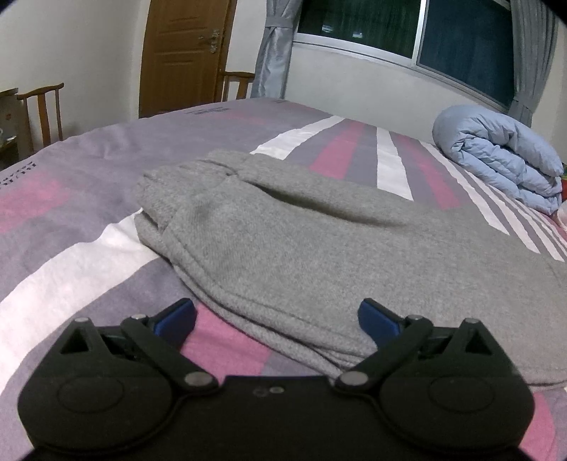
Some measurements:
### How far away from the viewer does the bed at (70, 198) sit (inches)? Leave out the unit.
7.9

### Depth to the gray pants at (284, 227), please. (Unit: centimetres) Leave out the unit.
18.4

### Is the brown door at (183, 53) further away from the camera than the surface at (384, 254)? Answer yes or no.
Yes

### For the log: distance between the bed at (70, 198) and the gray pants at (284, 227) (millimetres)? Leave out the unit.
213

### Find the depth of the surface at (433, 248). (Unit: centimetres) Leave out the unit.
20.3

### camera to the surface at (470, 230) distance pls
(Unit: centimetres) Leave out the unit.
24.2

